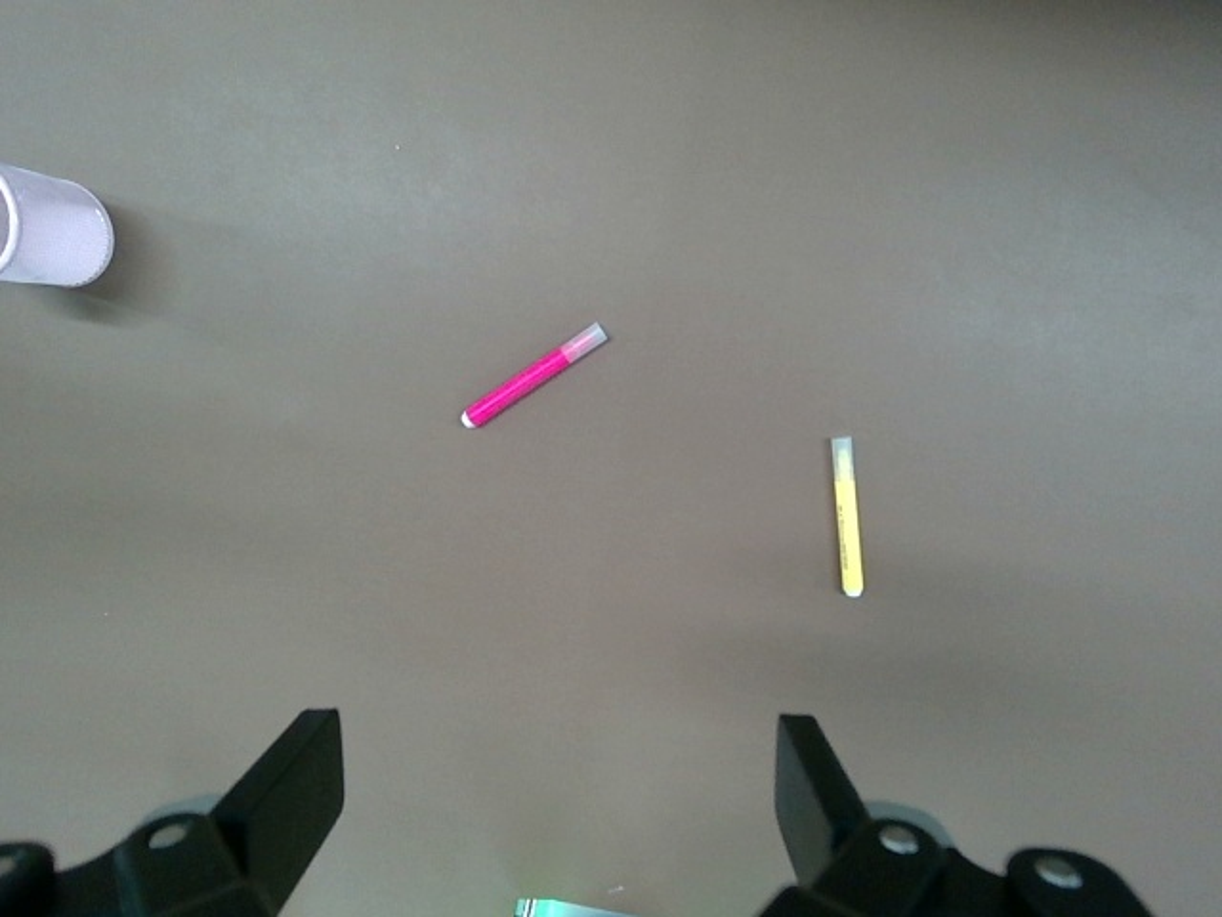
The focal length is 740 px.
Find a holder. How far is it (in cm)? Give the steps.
Pixel: (48, 228)
Endpoints: (57, 178), (57, 285)
Apparent span = 285 - 178 = 107 px
Actual span ≈ 7.7 cm
Distance from the camera = focal length * actual span / apparent span = 740 * 7.7 / 107 = 53.3 cm
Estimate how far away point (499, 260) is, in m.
0.582
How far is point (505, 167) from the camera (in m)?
0.570
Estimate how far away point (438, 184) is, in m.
0.574
